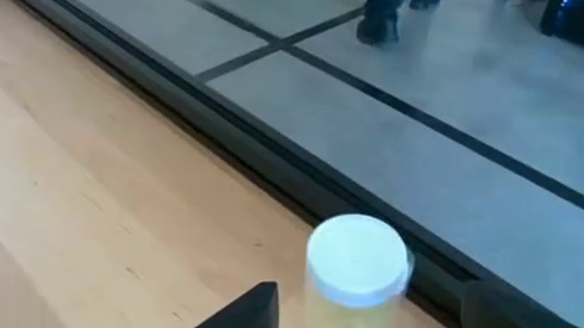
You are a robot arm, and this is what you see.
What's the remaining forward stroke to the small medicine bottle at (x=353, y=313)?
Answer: 8mm.
